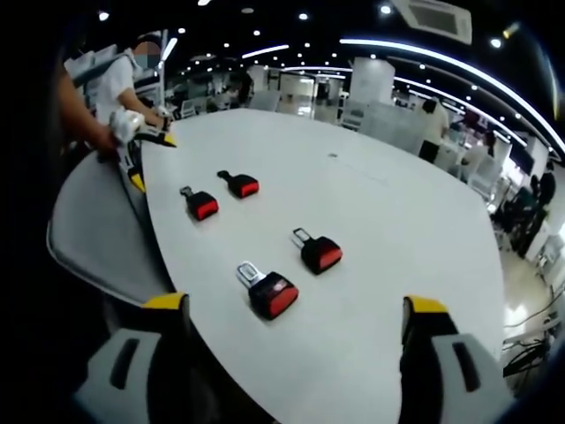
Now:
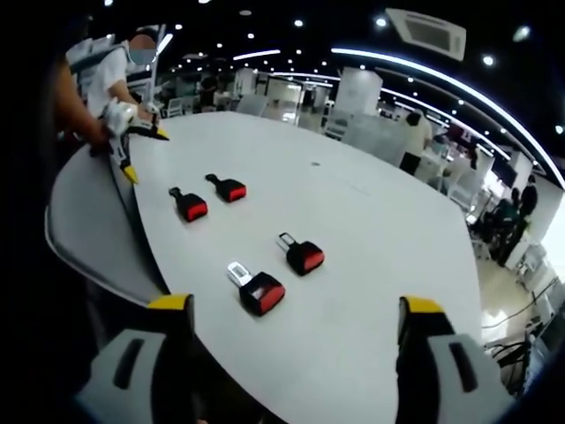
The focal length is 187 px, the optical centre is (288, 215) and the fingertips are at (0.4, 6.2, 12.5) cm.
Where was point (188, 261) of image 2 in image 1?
[197, 262]
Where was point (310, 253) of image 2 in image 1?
[326, 249]
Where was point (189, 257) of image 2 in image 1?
[198, 258]
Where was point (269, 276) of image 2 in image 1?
[280, 276]
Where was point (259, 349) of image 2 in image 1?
[268, 355]
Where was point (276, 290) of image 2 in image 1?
[288, 291]
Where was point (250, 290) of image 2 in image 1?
[260, 291]
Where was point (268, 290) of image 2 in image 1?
[279, 291]
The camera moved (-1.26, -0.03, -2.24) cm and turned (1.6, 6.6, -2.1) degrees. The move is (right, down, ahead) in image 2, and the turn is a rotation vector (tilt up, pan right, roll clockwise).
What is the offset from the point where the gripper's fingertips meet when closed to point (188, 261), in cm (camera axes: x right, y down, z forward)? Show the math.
Match in image 1: (197, 262)
Lens distortion: too large to triangulate
Estimated depth ~ 26.3 cm
Right of the camera ~ -16.1 cm
Down from the camera ~ 7.4 cm
Offset = (right, down, depth) - fingertips = (-16.1, 7.4, 26.3) - (0.4, 6.2, 12.5) = (-16.5, 1.2, 13.8) cm
Between the fingers? no
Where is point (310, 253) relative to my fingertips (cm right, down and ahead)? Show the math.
Match in image 1: (326, 249)
Lens distortion: small
Without the rotation = (326, 249) rotated by (-1.6, -6.6, 2.1) degrees = (303, 255)
Disparity in x = 303 - 310 = -7 px, too small to triangulate
Estimated depth ~ 28.7 cm
Right of the camera = (x - centre x) * depth / focal length = (310 - 288) * 28.7 / 187 = 3.4 cm
Down from the camera = (y - centre y) * depth / focal length = (253 - 215) * 28.7 / 187 = 5.8 cm
Offset = (right, down, depth) - fingertips = (3.4, 5.8, 28.7) - (0.4, 6.2, 12.5) = (3.0, -0.4, 16.2) cm
Between the fingers? no
